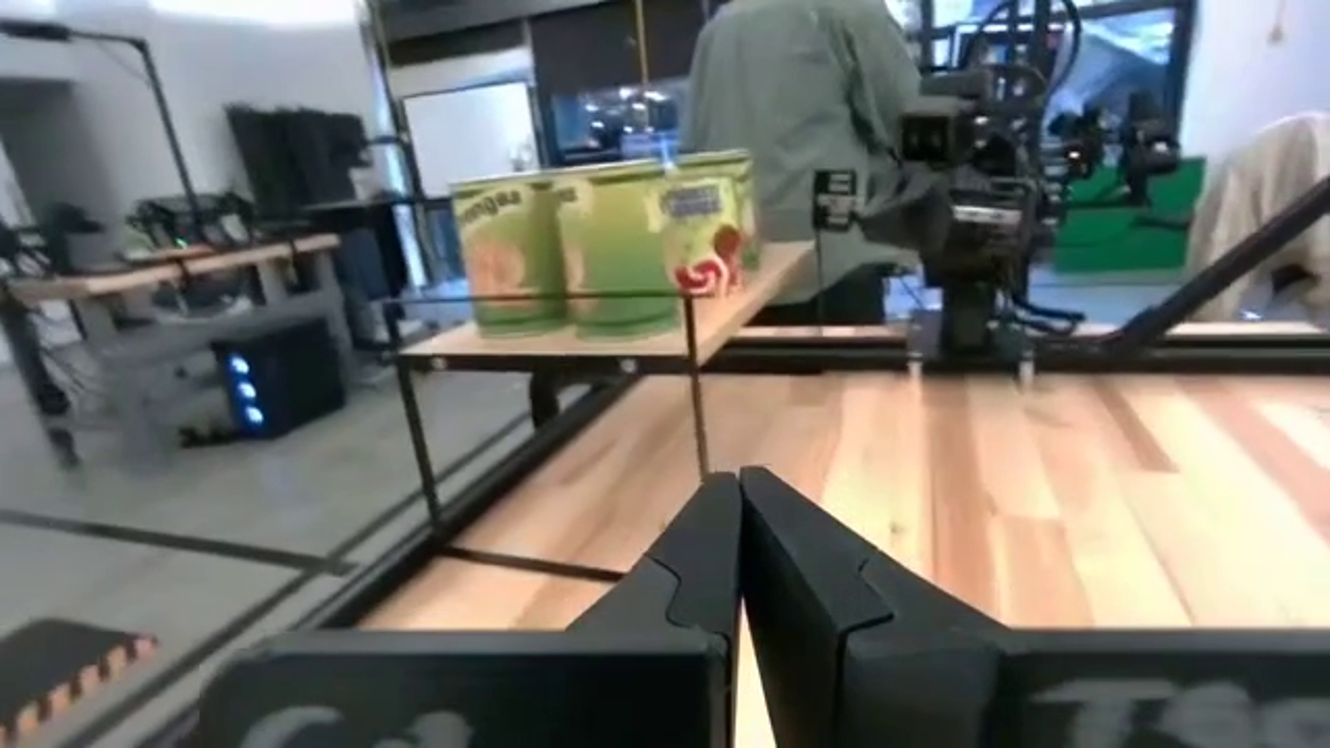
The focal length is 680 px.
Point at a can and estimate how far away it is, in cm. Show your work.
Pixel: (506, 204)
Edge pixels: (500, 176), (523, 335)
Size in the image = sqrt((523 - 500)**2 + (335 - 176)**2) = 161 px
Real size ~ 9.6 cm
Distance from the camera = focal length * real size / size in the image = 680 * 9.6 / 161 = 40.5 cm
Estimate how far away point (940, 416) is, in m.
0.604
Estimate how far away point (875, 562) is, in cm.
7.2
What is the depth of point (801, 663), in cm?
7.1
